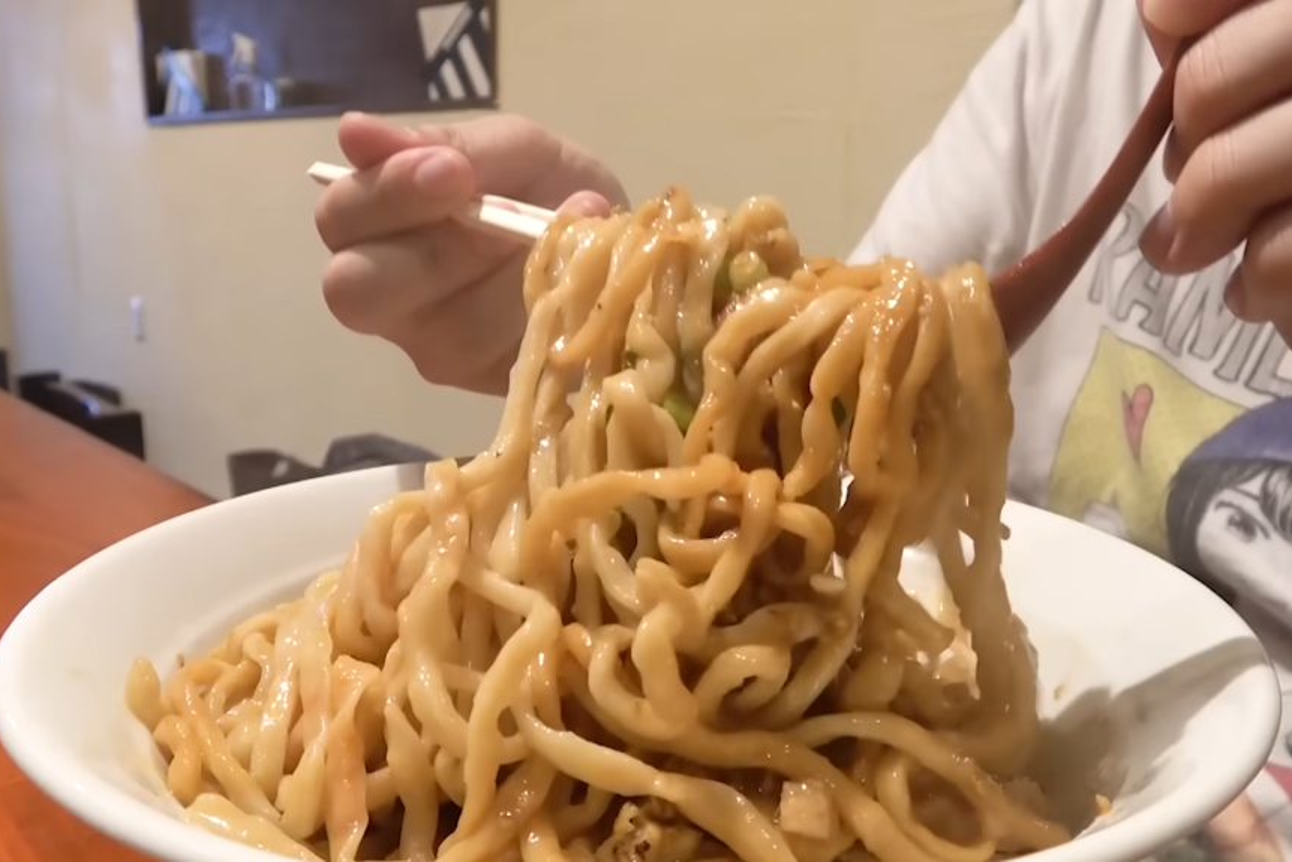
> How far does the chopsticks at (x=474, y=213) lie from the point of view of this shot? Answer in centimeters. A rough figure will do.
The chopsticks at (x=474, y=213) sits about 48 cm away.
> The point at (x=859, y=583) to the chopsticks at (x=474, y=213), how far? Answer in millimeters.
Looks like 168 mm.
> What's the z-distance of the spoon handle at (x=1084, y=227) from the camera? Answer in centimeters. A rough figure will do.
I'd say 39 cm.
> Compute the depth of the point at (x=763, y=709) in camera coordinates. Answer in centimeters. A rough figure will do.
Looks like 37 cm.
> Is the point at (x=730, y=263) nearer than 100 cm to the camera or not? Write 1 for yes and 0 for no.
1
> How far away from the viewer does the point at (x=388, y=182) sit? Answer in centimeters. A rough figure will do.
About 48 cm.
